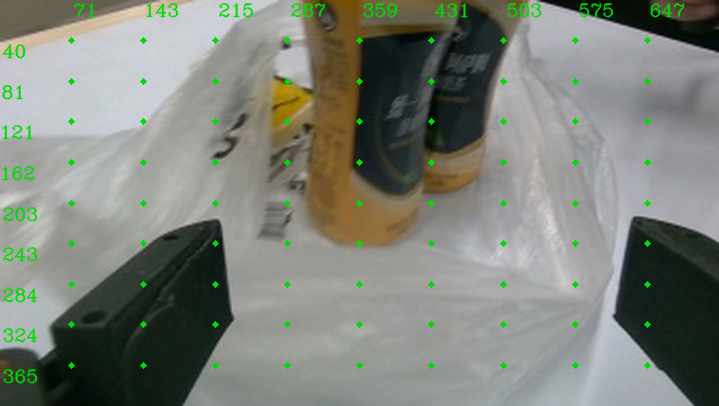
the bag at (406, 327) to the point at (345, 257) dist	48 millimeters
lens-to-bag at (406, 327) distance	199 millimeters
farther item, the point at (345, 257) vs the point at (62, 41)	the point at (62, 41)
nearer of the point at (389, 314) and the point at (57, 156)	the point at (389, 314)
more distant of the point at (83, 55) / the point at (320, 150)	the point at (83, 55)
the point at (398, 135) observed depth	190 millimeters
